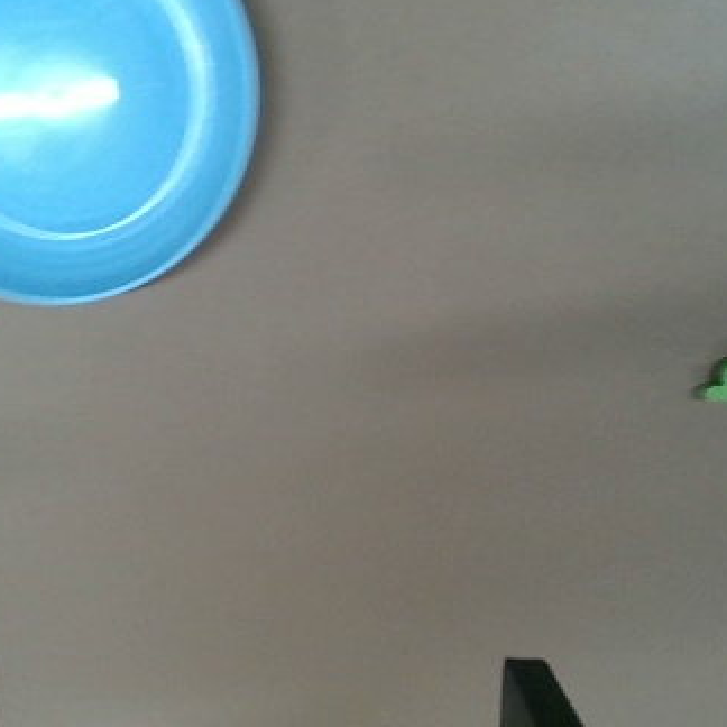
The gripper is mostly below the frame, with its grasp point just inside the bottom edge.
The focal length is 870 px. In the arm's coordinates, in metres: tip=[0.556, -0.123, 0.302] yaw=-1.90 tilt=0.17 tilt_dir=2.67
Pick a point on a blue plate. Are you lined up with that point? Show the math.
Blue plate: pixel (39, 54)
Spot straight below the gripper: (292, 352)
Error right in the picture ≈ -0.119 m
Error up in the picture ≈ 0.150 m
Picture right, in the arm's axes = (cos(yaw), sin(yaw)) = (cos(-1.90), sin(-1.90)) = (-0.323, -0.946)
Picture up, in the arm's axes = (-sin(yaw), cos(yaw)) = (0.946, -0.323)
Move = error right · picture right + error up · picture up = -0.119 · (-0.323, -0.946) + 0.150 · (0.946, -0.323) = (0.180, 0.064) m
Goal = tip + move = (0.556, -0.123) + (0.180, 0.064) = (0.736, -0.059) m
Distance to move = √(0.180² + 0.064²) = 0.191 m
Lined up (within 0.02 m)? 0.191 ≥ 0.02, so no
